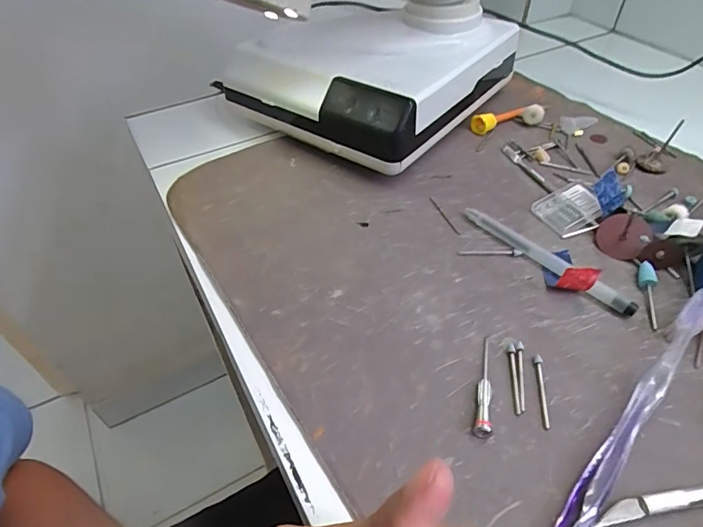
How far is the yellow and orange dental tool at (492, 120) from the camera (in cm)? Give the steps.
Edge pixels: (469, 122), (521, 114)
Real size across the line of sight ~ 4.8 cm
Size in the image = sqrt((521 - 469)**2 + (122 - 114)**2) = 53 px
Focal length ~ 460 px
Distance = focal length * real size / size in the image = 460 * 4.8 / 53 = 41.7 cm
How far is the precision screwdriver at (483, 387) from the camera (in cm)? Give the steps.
Edge pixels: (484, 338), (483, 438)
Real size across the line of sight ~ 5.3 cm
Size in the image = sqrt((484 - 483)**2 + (438 - 338)**2) = 100 px
Distance = focal length * real size / size in the image = 460 * 5.3 / 100 = 24.4 cm
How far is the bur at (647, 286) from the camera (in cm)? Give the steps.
Edge pixels: (651, 264), (651, 329)
Real size across the line of sight ~ 4.0 cm
Size in the image = 329 - 264 = 65 px
Distance = focal length * real size / size in the image = 460 * 4.0 / 65 = 28.3 cm
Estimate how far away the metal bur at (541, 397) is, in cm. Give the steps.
Edge pixels: (536, 354), (545, 430)
Real size across the line of sight ~ 4.1 cm
Size in the image = sqrt((545 - 536)**2 + (430 - 354)**2) = 77 px
Distance = focal length * real size / size in the image = 460 * 4.1 / 77 = 24.5 cm
